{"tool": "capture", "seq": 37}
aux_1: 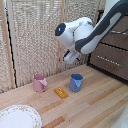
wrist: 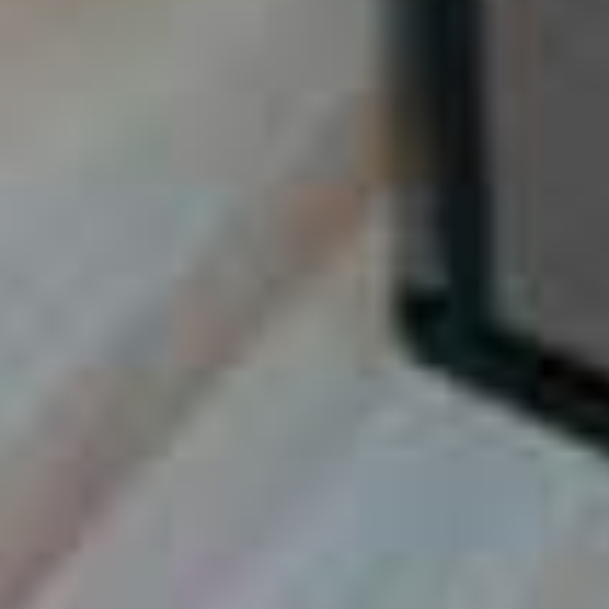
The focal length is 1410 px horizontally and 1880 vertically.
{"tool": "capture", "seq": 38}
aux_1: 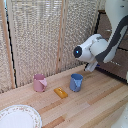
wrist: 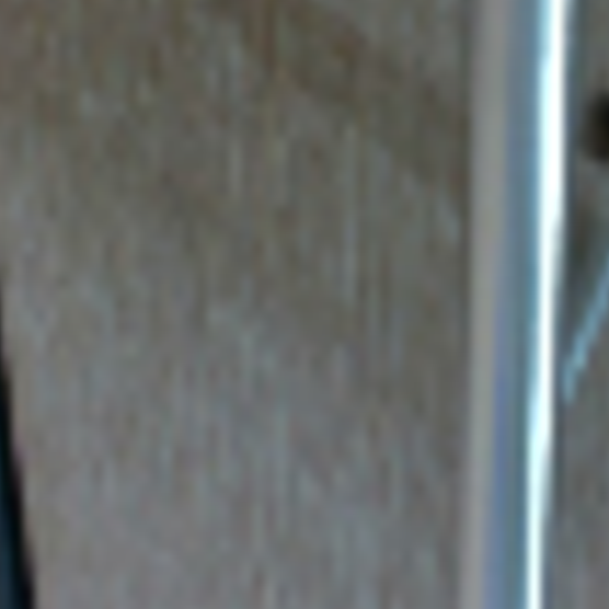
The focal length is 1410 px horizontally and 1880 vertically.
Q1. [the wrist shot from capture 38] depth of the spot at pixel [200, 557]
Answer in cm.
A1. 23 cm

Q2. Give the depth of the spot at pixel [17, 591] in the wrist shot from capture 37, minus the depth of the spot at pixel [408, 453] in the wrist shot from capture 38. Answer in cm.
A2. 16 cm

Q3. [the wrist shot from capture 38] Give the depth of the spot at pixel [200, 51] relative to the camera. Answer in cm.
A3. 19 cm

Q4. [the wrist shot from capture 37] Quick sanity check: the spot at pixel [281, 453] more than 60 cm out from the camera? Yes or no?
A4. No

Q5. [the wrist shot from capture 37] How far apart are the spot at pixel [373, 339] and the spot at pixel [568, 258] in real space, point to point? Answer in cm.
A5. 7 cm

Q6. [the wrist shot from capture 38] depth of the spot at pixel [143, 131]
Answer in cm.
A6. 20 cm

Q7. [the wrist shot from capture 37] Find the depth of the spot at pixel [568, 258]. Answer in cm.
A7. 42 cm

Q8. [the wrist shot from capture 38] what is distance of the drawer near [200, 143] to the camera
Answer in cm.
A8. 20 cm

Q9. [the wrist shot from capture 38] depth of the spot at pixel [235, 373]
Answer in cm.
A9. 21 cm

